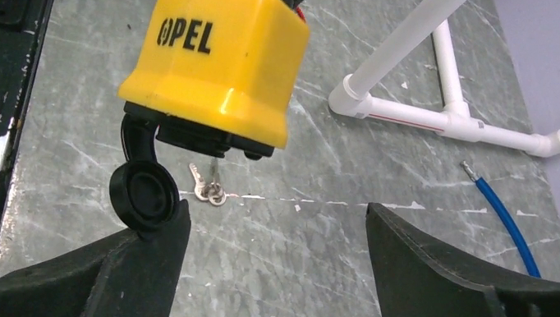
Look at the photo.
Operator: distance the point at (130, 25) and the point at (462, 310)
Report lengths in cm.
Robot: Around 40.8cm.
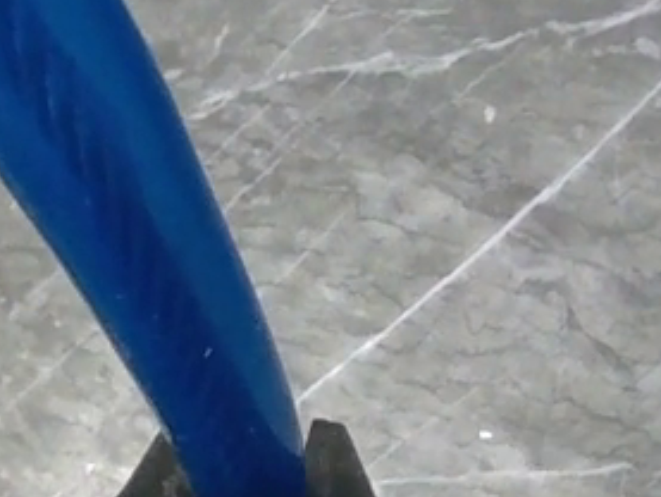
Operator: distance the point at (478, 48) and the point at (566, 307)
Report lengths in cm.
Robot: Around 9.4cm.
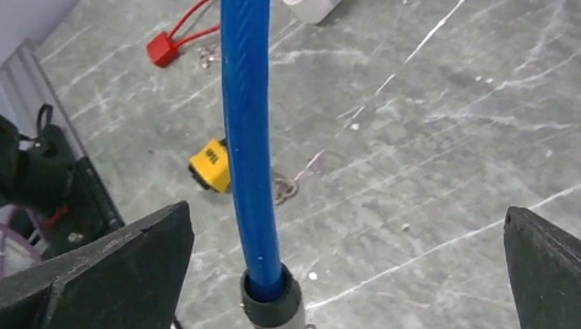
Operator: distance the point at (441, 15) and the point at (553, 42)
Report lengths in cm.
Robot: Around 11.0cm.
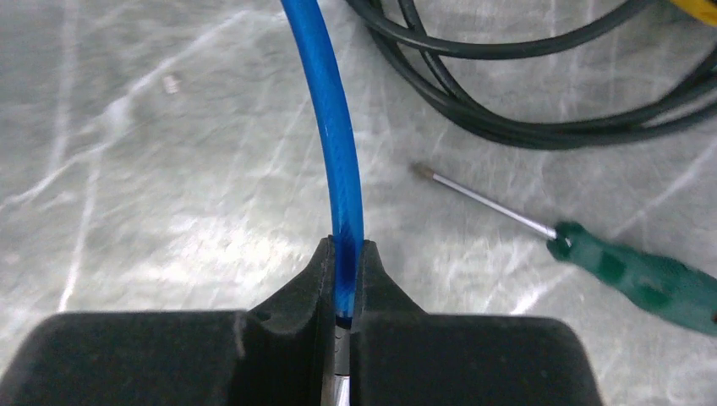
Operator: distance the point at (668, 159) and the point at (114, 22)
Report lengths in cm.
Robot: Around 25.8cm.
